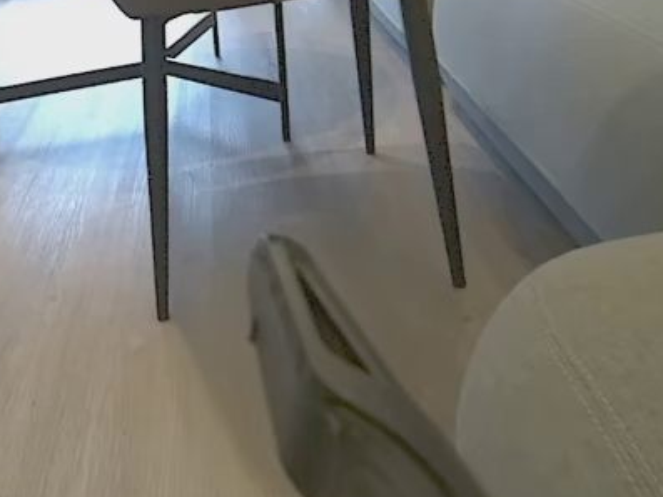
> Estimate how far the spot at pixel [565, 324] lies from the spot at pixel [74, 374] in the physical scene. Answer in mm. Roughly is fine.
694
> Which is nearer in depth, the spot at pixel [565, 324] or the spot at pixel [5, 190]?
spot at pixel [565, 324]
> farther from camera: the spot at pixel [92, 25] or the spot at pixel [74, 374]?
spot at pixel [92, 25]
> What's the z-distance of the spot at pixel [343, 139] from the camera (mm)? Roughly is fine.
1614
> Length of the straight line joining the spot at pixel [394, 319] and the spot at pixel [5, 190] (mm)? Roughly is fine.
855
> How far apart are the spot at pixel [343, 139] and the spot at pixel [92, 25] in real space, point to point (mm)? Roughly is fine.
1528
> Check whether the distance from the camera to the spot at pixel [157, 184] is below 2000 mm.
Yes
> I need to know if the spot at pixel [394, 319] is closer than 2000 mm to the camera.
Yes
